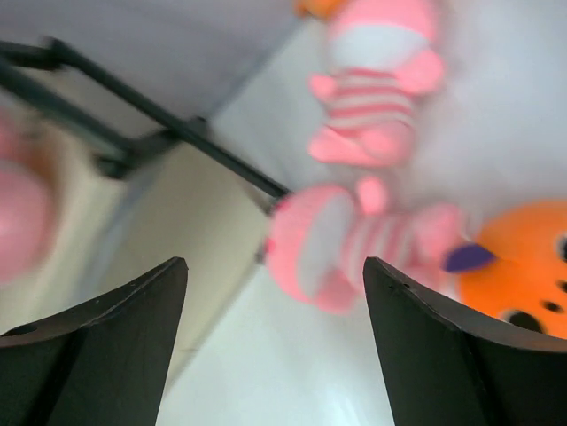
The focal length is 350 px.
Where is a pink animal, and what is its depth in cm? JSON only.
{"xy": [325, 230], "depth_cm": 29.3}
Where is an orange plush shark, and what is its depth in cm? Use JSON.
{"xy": [512, 270], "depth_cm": 20.1}
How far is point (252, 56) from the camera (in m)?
0.475
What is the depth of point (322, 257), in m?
0.298
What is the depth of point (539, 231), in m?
0.193
